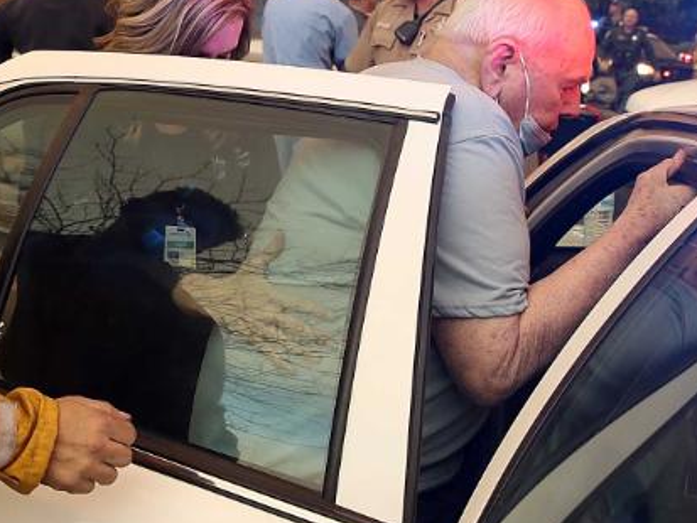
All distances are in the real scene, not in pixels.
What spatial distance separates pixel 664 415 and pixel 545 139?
0.86 m

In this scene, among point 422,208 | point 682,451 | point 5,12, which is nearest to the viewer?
point 682,451

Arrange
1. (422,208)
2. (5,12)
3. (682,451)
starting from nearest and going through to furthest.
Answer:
(682,451)
(422,208)
(5,12)

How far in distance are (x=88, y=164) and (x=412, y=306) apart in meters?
0.57

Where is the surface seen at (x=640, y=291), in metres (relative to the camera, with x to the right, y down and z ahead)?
(0.35, 0.03, 1.55)

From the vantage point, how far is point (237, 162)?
5.77 feet

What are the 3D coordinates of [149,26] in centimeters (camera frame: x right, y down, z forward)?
(-41, -49, 238)

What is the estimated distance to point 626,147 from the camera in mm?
2416

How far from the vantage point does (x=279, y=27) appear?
5.52 m

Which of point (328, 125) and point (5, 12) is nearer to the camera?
point (328, 125)

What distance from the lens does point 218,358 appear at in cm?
172

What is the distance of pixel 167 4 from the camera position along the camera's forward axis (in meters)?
2.38

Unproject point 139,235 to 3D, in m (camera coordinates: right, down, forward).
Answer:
(-0.32, -0.04, 1.79)

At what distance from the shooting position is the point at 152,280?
69.9 inches

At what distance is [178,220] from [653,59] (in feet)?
50.4

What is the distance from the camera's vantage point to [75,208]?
70.1 inches

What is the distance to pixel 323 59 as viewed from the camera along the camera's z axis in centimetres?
553

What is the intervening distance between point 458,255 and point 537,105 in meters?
0.45

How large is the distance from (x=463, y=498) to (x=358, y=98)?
2.16ft

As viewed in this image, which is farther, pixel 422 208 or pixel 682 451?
pixel 422 208

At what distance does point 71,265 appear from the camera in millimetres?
1778

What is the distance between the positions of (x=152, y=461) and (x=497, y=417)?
2.24ft
